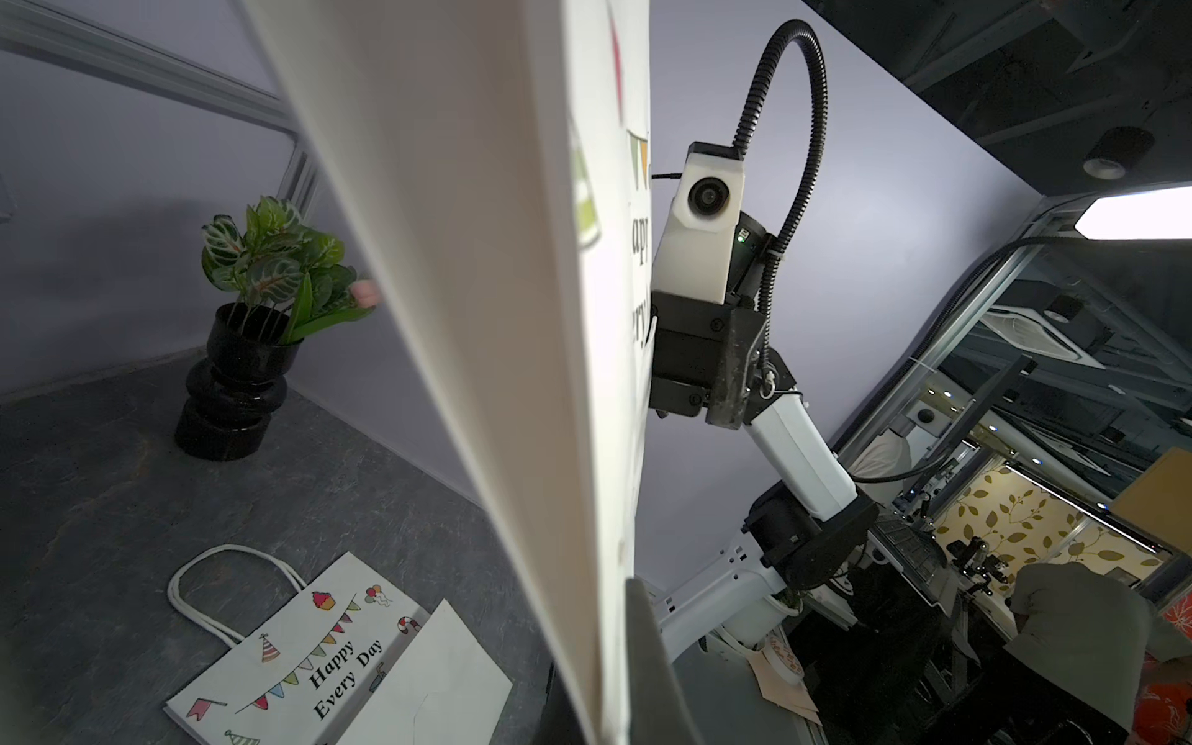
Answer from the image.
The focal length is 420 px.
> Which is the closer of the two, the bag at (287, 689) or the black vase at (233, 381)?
The bag is nearer.
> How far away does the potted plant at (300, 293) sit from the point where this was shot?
Roughly 52 centimeters from the viewpoint.
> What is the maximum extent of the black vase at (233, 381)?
20 centimeters or so.
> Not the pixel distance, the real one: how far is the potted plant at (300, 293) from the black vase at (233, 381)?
I get 13 centimeters.
